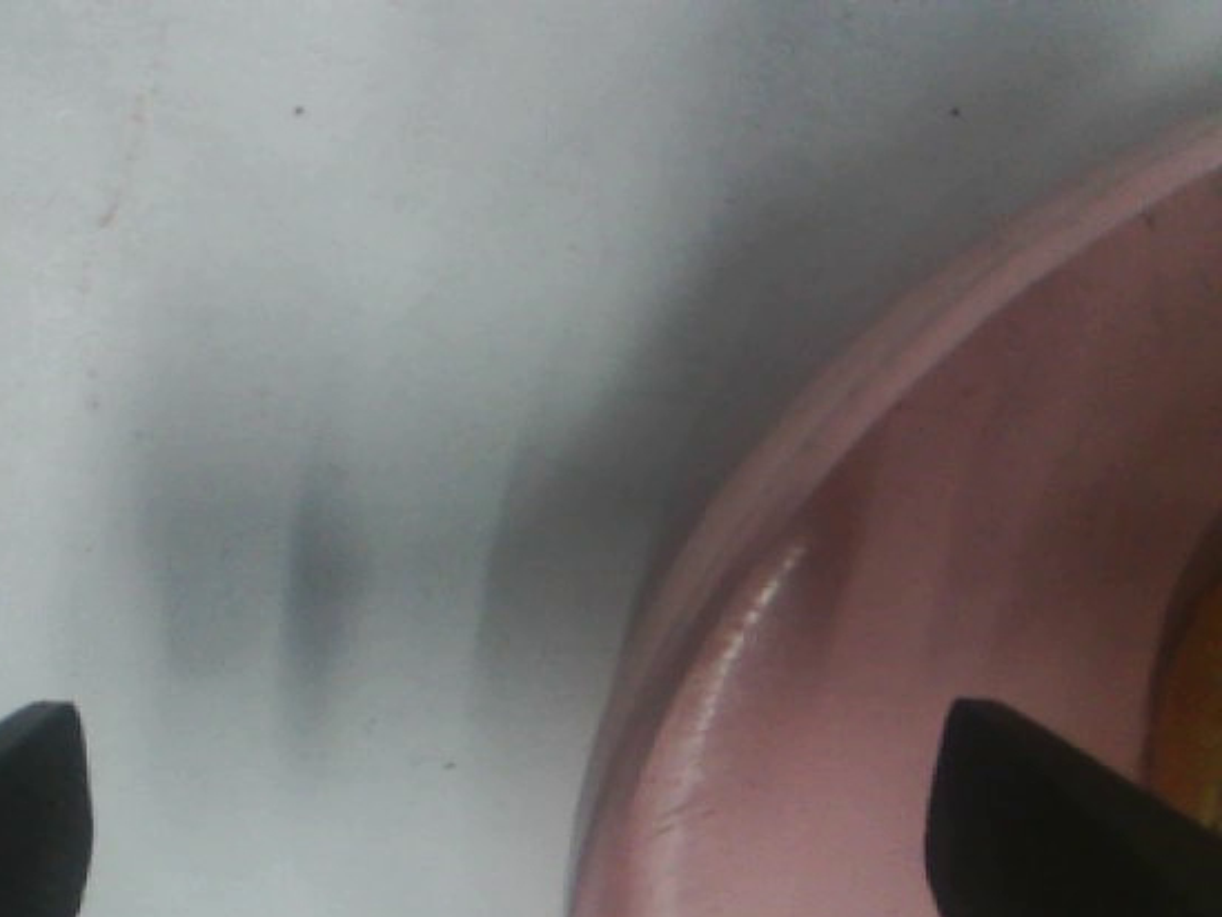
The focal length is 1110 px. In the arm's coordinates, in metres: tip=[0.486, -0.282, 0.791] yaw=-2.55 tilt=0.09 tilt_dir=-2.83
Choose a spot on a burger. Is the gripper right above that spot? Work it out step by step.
Burger: pixel (1200, 693)
Spot straight below the gripper: (489, 652)
Error right in the picture ≈ 0.091 m
Error up in the picture ≈ -0.002 m
Picture right, in the arm's axes = (cos(yaw), sin(yaw)) = (cos(-2.55), sin(-2.55)) = (-0.830, -0.558)
Picture up, in the arm's axes = (-sin(yaw), cos(yaw)) = (0.558, -0.830)
Move = error right · picture right + error up · picture up = 0.091 · (-0.830, -0.558) + (-0.002) · (0.558, -0.830) = (-0.077, -0.049) m
New position = tip + move = (0.486, -0.282) + (-0.077, -0.049) = (0.409, -0.331) m
Length of the move = √((-0.077)² + (-0.049)²) = 0.091 m
Lined up (within 0.02 m)? 0.091 ≥ 0.02, so no
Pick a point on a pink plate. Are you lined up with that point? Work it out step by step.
Pink plate: pixel (688, 737)
Spot straight below the gripper: (489, 652)
Error right in the picture ≈ 0.027 m
Error up in the picture ≈ -0.012 m
Picture right, in the arm's axes = (cos(yaw), sin(yaw)) = (cos(-2.55), sin(-2.55)) = (-0.830, -0.558)
Picture up, in the arm's axes = (-sin(yaw), cos(yaw)) = (0.558, -0.830)
Move = error right · picture right + error up · picture up = 0.027 · (-0.830, -0.558) + (-0.012) · (0.558, -0.830) = (-0.029, -0.005) m
New position = tip + move = (0.486, -0.282) + (-0.029, -0.005) = (0.457, -0.287) m
Length of the move = √((-0.029)² + (-0.005)²) = 0.029 m
Lined up (within 0.02 m)? 0.029 ≥ 0.02, so no
